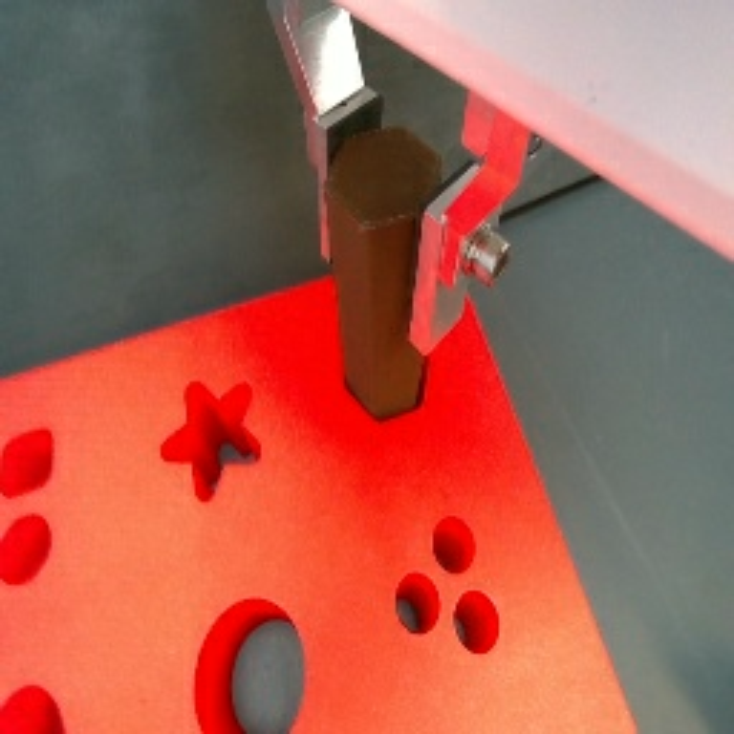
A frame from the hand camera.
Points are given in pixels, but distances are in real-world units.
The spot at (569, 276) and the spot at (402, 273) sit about 177 millimeters from each other.
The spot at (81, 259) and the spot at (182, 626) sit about 139 millimeters from each other.
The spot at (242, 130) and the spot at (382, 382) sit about 127 millimeters from each other.
